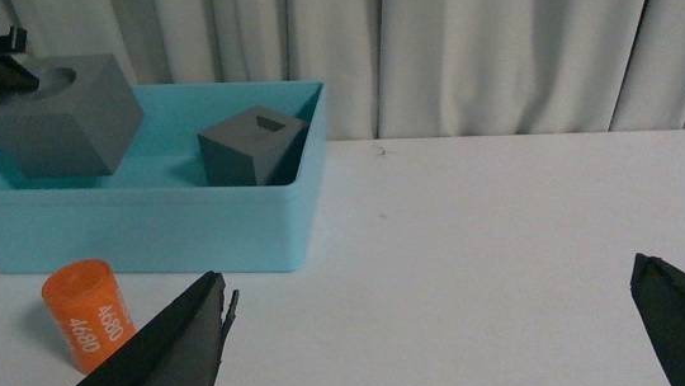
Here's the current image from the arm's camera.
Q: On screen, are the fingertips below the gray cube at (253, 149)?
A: yes
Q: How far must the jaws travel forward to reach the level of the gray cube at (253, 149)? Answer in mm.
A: 379 mm
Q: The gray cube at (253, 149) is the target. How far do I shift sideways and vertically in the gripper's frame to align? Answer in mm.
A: 127 mm to the left and 178 mm down
